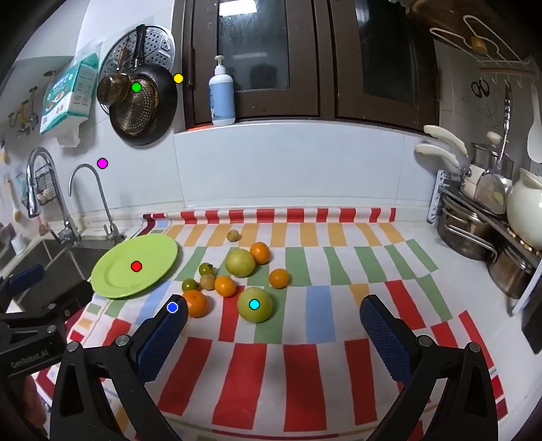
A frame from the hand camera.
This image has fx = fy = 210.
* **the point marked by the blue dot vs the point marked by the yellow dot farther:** point marked by the yellow dot
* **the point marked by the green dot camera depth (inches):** 12.9
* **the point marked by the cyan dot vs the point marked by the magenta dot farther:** point marked by the magenta dot
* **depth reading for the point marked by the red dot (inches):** 14.7
